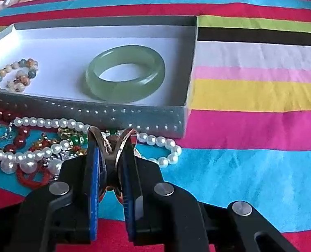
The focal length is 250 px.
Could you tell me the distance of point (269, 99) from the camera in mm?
221

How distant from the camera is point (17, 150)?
0.19 m

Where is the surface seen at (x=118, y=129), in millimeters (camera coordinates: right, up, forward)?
(-29, -3, 201)

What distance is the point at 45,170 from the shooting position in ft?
0.56

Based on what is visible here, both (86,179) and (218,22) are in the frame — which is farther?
(218,22)

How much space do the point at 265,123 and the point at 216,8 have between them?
10.73 inches

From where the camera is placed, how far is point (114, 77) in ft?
0.84

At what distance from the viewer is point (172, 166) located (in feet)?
0.59

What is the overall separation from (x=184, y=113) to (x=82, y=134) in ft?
0.26

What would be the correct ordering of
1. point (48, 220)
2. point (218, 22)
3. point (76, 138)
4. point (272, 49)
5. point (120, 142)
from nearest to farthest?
point (48, 220), point (120, 142), point (76, 138), point (272, 49), point (218, 22)

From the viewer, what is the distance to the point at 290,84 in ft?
0.77

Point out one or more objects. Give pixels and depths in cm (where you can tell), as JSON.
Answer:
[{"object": "small beaded bracelet", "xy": [20, 77]}, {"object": "green jade bangle", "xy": [125, 73]}, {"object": "pearl necklace", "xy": [58, 124]}, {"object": "striped cover", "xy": [288, 160], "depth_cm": 17.2}, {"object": "gold hoop ring", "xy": [110, 141]}]

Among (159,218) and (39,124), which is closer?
(159,218)

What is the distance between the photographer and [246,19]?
13.97 inches

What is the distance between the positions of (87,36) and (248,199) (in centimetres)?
29.4

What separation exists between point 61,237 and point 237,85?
21.5cm

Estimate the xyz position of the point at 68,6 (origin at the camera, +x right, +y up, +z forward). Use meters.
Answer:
(-0.182, 0.254, 0.474)

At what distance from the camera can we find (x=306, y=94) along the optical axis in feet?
0.73
